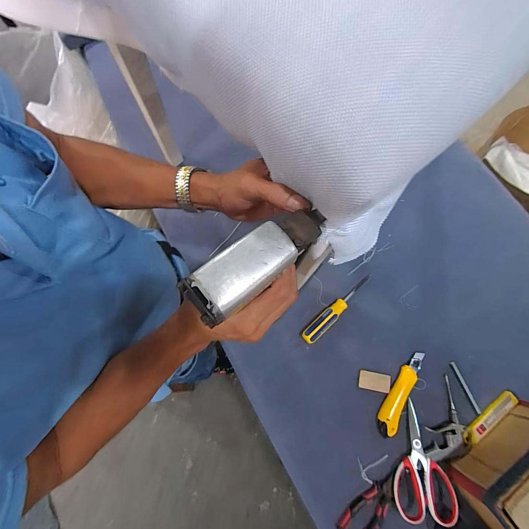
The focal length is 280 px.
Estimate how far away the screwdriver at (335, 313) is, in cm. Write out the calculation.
Edge pixels: (304, 341), (370, 275)
Real size parallel to the image plane ≈ 19.7 cm
Size in the image = sqrt((370 - 304)^2 + (341 - 275)^2) = 93 px
Depth = focal length * real size / size in the image = 280 * 19.7 / 93 = 59.3 cm
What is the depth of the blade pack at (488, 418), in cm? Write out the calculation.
Edge pixels: (466, 440), (513, 394)
Real size parallel to the image plane ≈ 12.7 cm
Size in the image = sqrt((513 - 466)^2 + (440 - 394)^2) = 66 px
Depth = focal length * real size / size in the image = 280 * 12.7 / 66 = 53.9 cm
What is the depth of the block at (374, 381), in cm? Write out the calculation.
Edge pixels: (358, 378), (391, 385)
Real size parallel to the image plane ≈ 6.7 cm
Size in the image = sqrt((391 - 358)^2 + (385 - 378)^2) = 34 px
Depth = focal length * real size / size in the image = 280 * 6.7 / 34 = 55.2 cm
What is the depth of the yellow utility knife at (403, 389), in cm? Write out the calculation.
Edge pixels: (416, 352), (383, 436)
Real size parallel to the image plane ≈ 18.1 cm
Size in the image = sqrt((416 - 383)^2 + (436 - 352)^2) = 90 px
Depth = focal length * real size / size in the image = 280 * 18.1 / 90 = 56.3 cm
